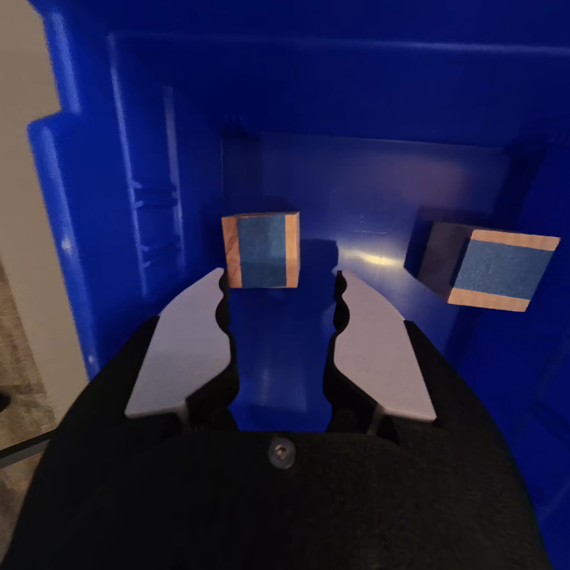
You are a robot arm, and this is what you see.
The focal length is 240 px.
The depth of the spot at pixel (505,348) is 14.5 centimetres.
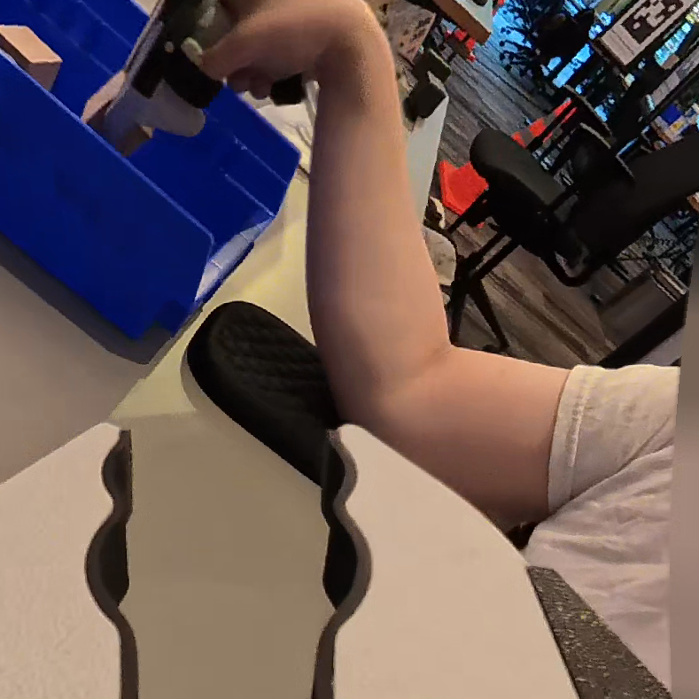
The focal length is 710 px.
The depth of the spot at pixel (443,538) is 9.9 centimetres.
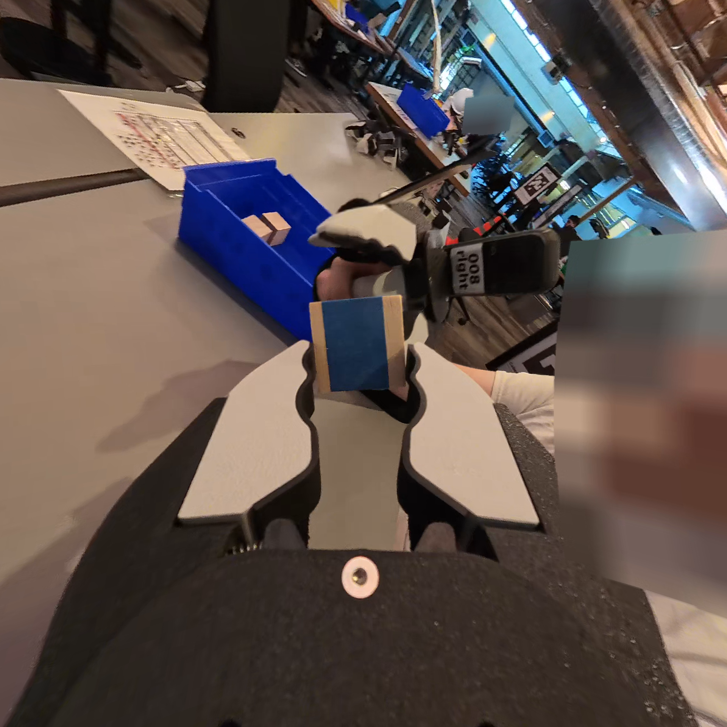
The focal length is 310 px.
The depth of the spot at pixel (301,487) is 7.0 centimetres.
